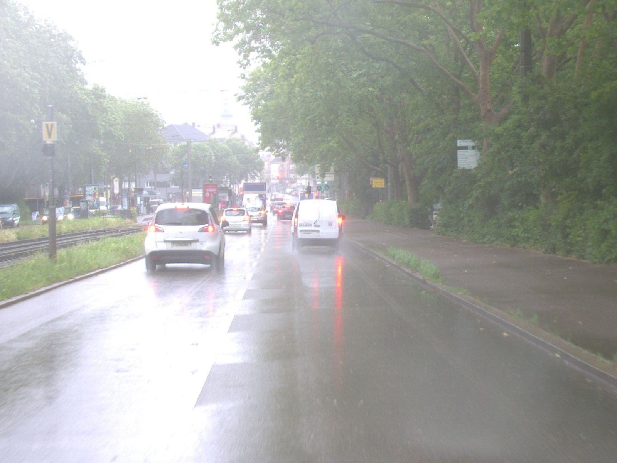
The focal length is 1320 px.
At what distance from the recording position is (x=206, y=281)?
30941mm

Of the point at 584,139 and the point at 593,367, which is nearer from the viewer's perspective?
the point at 593,367

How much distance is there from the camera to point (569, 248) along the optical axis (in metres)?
34.4

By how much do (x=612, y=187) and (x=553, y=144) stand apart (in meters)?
5.00

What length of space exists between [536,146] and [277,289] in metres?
17.3

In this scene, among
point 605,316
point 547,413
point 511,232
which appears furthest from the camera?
point 511,232

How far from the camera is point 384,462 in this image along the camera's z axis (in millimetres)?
7975

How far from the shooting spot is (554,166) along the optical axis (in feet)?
118

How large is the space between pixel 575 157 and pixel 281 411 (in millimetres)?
24592

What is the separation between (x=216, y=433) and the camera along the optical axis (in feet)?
29.2

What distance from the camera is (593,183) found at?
32555 millimetres

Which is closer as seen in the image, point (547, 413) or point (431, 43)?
point (547, 413)

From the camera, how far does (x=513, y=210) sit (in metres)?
44.8

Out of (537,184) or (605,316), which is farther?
(537,184)

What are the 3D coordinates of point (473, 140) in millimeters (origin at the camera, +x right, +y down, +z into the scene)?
(6597, -3623, 52706)

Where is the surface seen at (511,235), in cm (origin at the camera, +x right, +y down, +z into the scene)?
(634, 14, 4109)

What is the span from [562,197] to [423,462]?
102ft

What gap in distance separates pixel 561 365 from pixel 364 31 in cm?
4232

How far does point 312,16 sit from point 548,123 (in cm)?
1606

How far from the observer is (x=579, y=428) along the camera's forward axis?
9.35m

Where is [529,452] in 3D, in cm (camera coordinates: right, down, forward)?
(140, 139, 836)

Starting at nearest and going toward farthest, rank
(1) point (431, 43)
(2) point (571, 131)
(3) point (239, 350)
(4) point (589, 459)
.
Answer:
(4) point (589, 459) < (3) point (239, 350) < (2) point (571, 131) < (1) point (431, 43)

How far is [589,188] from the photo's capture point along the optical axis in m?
36.3
